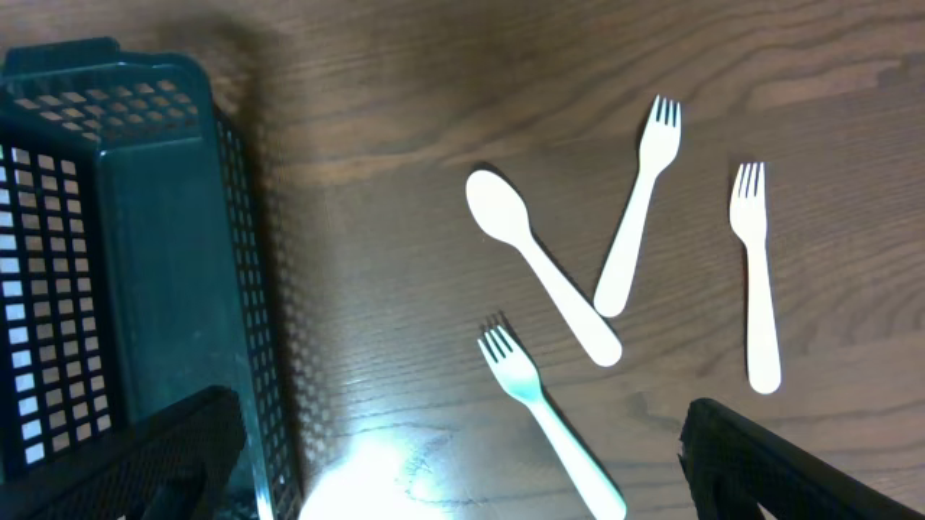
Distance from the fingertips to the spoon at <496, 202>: 23 cm.
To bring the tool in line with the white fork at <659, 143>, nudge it right.
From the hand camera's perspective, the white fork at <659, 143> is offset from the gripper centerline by 1 cm up.
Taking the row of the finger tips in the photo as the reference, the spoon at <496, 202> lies above it.
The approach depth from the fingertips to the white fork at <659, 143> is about 26 cm.
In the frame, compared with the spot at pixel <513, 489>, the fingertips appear higher.
